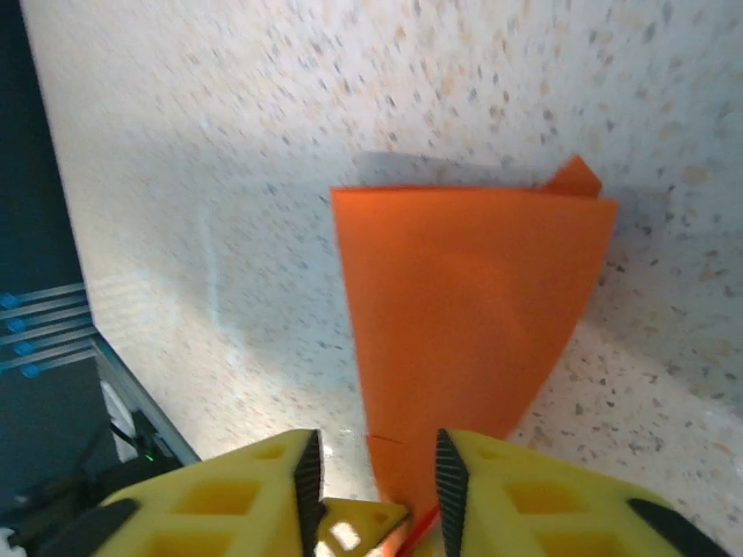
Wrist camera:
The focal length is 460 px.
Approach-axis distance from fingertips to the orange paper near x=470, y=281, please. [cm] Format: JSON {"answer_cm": 4.7}
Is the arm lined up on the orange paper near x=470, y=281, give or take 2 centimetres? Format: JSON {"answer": false}
